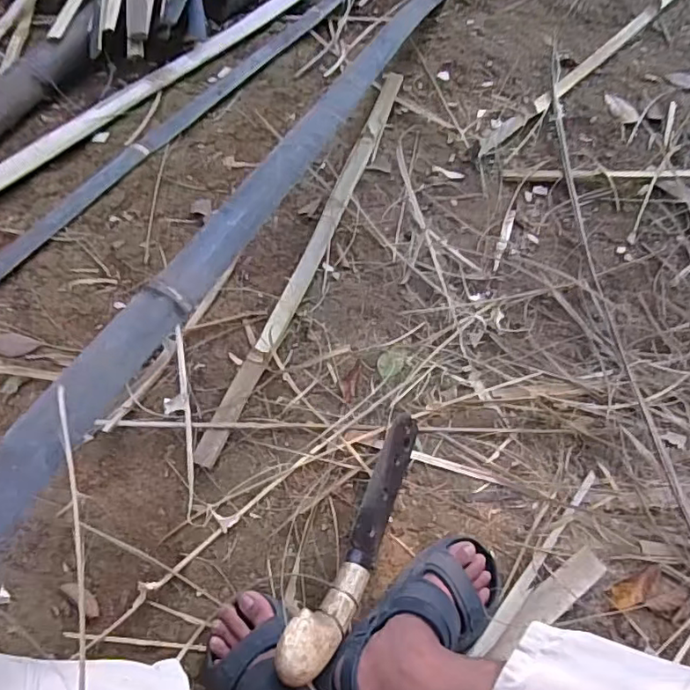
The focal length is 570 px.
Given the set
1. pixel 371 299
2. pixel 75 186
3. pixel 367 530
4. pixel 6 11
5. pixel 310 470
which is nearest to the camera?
pixel 367 530

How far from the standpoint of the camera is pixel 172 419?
32.39 inches

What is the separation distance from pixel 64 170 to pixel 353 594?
2.983ft

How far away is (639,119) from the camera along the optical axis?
1199mm

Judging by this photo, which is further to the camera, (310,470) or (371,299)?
(371,299)

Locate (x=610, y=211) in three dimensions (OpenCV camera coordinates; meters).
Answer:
(0.495, -0.243, 1.076)

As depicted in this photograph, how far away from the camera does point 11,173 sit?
1.076 meters

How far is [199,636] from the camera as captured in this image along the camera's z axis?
2.171 feet

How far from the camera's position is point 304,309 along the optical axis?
0.927m

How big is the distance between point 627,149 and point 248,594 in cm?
107.9

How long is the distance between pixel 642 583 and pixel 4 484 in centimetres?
73.0

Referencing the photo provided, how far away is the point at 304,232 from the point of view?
1.022 meters

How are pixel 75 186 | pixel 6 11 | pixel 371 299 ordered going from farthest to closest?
pixel 6 11 > pixel 75 186 > pixel 371 299

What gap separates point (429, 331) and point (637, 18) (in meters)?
1.026

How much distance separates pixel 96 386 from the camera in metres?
0.465

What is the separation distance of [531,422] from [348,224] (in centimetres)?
45.7

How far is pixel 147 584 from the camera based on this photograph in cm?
69.2

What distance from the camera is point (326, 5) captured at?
4.473 ft

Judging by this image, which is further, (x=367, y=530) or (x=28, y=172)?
(x=28, y=172)

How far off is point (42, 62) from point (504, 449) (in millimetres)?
1102

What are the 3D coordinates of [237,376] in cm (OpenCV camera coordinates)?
(-15.9, 5.0, 85.2)

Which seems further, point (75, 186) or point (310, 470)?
point (75, 186)

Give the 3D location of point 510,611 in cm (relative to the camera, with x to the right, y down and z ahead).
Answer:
(20.3, 32.8, 65.7)
